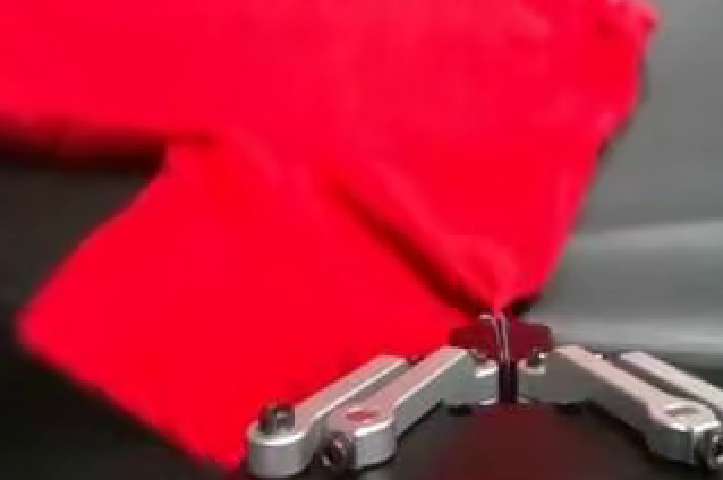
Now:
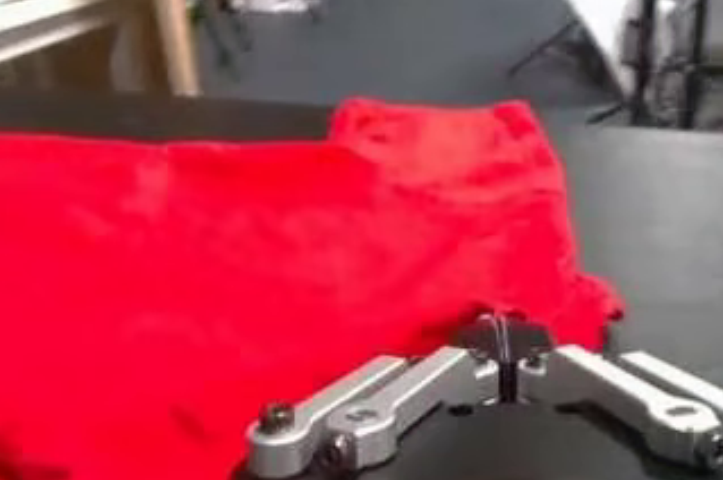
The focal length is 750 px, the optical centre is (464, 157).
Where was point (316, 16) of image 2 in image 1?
out of view
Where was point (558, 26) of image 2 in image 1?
out of view
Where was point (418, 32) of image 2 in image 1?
out of view
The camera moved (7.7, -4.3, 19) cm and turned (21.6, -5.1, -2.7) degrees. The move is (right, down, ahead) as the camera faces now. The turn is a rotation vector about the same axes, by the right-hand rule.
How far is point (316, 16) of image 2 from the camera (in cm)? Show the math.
Same point in image 1: out of view, so can't triangulate
Depth ≈ 438.8 cm
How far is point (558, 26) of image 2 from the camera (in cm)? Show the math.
Same point in image 1: out of view, so can't triangulate
Depth ≈ 426.5 cm
